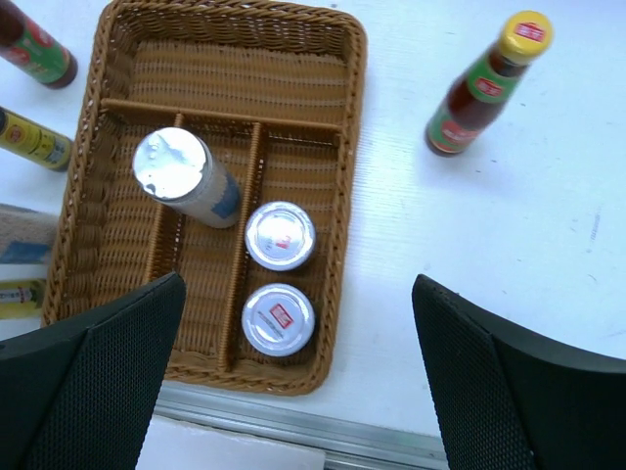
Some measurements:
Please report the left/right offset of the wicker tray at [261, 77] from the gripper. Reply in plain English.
To line the gripper up with the wicker tray, it needs to move 5.7 centimeters left.

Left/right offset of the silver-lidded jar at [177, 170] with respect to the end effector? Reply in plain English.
The lateral shift required before the jaws line up with the silver-lidded jar at [177, 170] is 9.8 centimeters left.

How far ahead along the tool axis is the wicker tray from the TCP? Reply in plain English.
The fingertips would come level with the wicker tray after a forward move of 35.4 centimeters.

